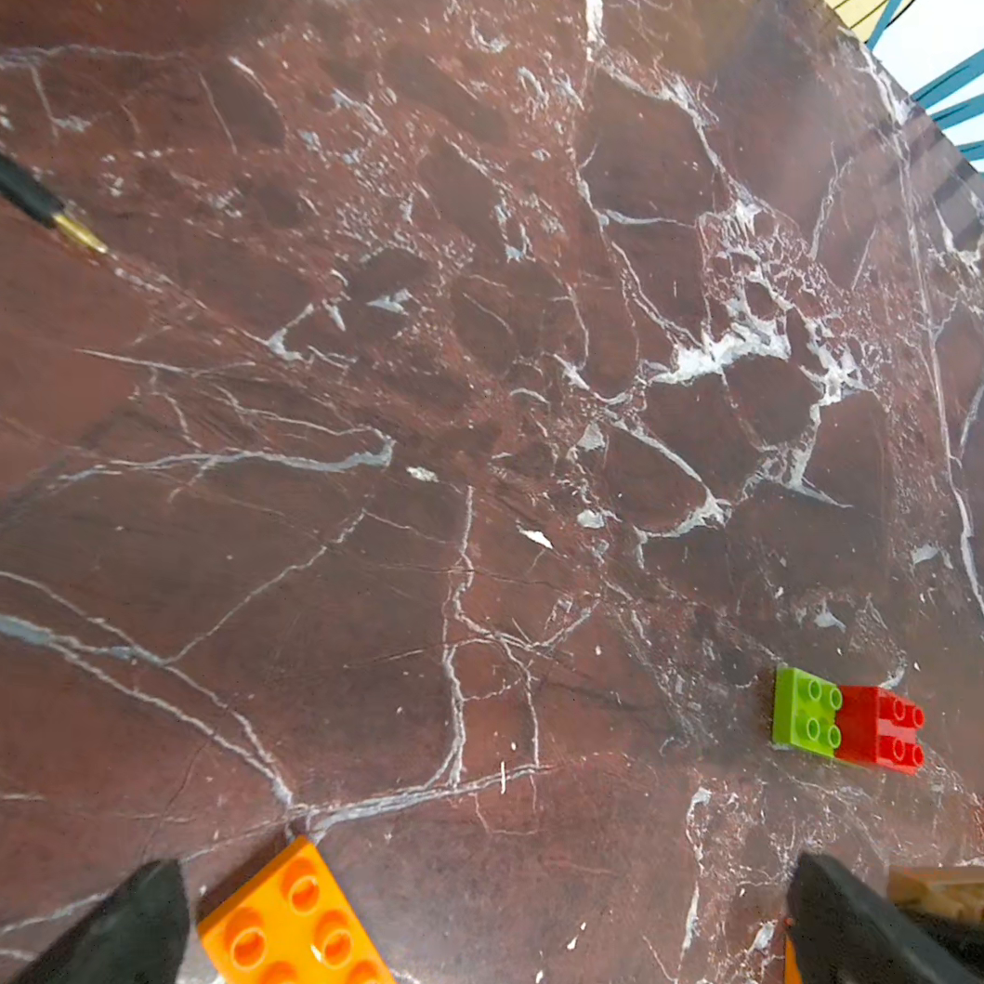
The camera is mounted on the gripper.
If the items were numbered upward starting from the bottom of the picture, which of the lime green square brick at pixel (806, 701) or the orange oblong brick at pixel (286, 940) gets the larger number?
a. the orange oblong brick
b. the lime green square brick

b

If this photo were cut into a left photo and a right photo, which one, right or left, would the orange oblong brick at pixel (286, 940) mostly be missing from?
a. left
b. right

b

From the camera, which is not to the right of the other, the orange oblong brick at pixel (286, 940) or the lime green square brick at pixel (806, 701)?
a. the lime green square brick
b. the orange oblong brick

b

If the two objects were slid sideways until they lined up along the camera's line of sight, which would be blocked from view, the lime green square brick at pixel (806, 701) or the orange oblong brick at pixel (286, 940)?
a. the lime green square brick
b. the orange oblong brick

a

